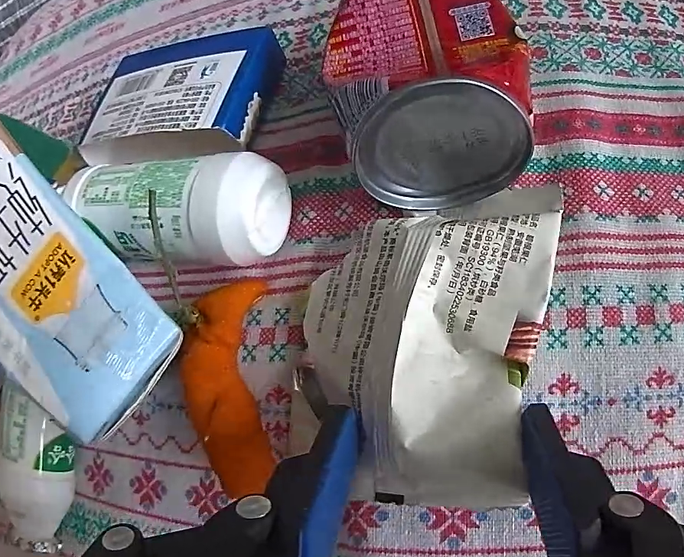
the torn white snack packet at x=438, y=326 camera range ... 120mm
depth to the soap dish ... not in frame
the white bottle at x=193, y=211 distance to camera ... 142mm
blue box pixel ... x=185, y=89
